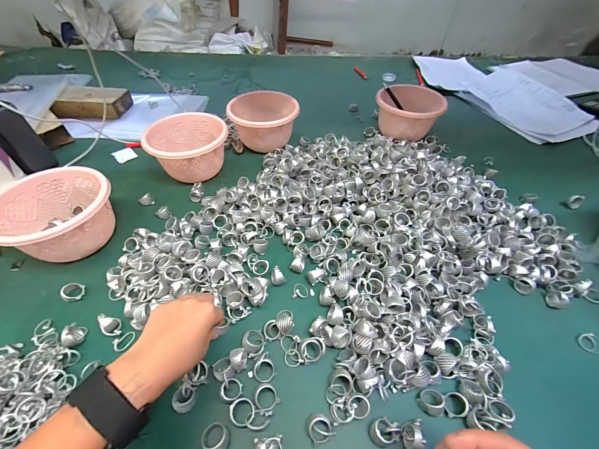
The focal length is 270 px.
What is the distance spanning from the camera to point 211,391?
295 mm

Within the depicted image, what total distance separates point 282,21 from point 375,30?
0.943m

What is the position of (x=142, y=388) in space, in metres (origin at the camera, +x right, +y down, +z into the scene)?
(-0.120, 0.125, 0.206)

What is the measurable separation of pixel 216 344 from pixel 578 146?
876 millimetres

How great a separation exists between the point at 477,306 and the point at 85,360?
48.4 centimetres

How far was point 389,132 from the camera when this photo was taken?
627 mm

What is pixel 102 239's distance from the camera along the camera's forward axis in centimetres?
42.2

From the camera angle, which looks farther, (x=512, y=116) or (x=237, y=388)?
(x=512, y=116)

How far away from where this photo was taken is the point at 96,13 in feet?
5.052

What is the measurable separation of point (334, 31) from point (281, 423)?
99.66 inches

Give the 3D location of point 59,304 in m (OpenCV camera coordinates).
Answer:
(-0.323, 0.108, 0.364)

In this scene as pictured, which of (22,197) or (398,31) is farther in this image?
(398,31)

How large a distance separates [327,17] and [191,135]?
6.805ft

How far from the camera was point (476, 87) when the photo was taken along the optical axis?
32.15 inches

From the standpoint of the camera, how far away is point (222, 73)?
0.940 meters

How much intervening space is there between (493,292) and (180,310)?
440 millimetres

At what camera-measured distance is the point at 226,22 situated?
1.821m

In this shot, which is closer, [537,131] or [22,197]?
[22,197]

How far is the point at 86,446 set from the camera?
0.177 metres

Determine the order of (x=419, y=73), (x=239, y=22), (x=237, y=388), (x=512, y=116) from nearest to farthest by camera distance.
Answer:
(x=237, y=388) → (x=512, y=116) → (x=419, y=73) → (x=239, y=22)

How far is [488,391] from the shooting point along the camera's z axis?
290 mm

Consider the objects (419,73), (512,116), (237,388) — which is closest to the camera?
(237,388)

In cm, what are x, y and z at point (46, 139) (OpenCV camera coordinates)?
(-55.7, -18.8, 59.5)
